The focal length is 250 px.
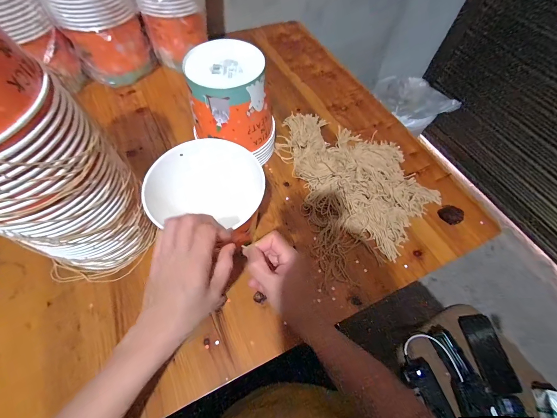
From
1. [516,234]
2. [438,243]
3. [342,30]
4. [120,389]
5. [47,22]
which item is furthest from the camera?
[516,234]

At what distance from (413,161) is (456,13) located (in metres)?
0.869

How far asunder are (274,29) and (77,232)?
0.790 metres

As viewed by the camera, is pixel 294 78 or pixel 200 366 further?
pixel 294 78

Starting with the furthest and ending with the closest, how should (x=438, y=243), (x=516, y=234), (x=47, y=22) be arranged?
(x=516, y=234)
(x=47, y=22)
(x=438, y=243)

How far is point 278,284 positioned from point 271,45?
0.726 metres

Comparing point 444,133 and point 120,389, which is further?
point 444,133

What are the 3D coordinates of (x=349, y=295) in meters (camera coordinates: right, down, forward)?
(0.117, 0.141, 0.409)

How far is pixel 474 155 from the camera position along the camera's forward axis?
4.259 ft

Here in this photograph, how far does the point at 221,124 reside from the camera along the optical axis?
1.380 ft

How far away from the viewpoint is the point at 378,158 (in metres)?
0.507

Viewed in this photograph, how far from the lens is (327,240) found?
17.62 inches

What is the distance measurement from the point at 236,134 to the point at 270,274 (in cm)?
26.5

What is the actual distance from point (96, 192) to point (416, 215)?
518mm

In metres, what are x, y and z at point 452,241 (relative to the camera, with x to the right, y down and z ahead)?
(0.319, 0.059, 0.458)

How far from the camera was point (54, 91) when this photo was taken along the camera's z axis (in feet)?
0.826

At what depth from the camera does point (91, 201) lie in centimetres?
30.9

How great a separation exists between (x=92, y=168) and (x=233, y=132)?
0.710ft

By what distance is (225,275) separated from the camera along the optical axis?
0.275m

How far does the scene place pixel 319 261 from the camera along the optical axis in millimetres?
433

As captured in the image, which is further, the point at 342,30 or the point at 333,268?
the point at 342,30

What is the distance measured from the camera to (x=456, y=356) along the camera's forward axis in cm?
61.4

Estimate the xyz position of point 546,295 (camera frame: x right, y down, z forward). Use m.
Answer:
(1.181, 0.383, 1.100)
